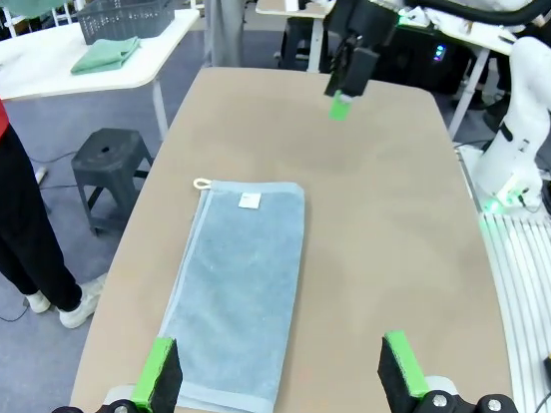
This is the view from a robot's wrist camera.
lens-to-towel near (235, 288) distance: 49.4 cm
the towel near (235, 288) span across: 16.8 cm
